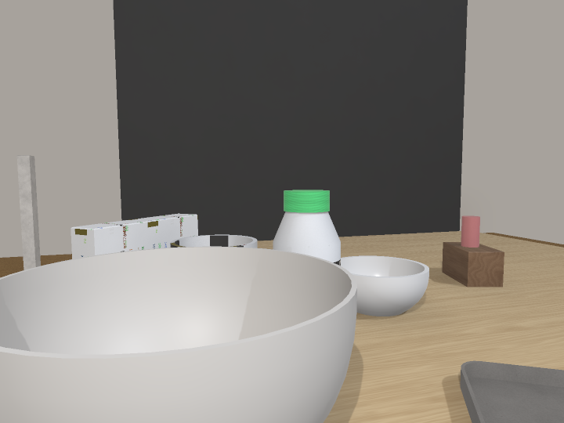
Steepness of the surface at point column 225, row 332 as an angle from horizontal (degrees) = 58
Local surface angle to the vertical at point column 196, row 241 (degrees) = 0
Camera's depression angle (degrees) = 5
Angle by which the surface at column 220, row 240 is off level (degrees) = 90
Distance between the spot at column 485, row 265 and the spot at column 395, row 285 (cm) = 16.5
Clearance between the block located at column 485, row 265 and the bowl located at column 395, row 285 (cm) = 8.4
